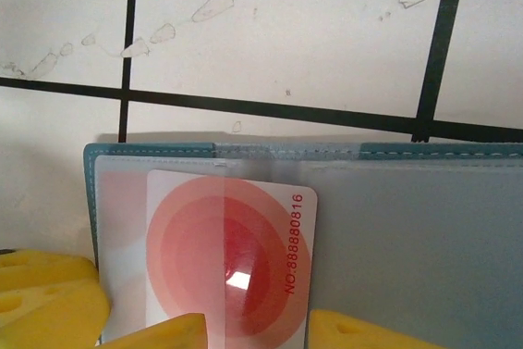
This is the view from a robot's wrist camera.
Prompt: In a 1x2 grid whose cells are indexed by increasing x, which cell contains the wallet, column 0 or column 1?
Response: column 1

Prompt: From the camera's view, would pushing the pink-marked card located at (228, 240) on its left side make it slide toward the wallet?
Response: yes

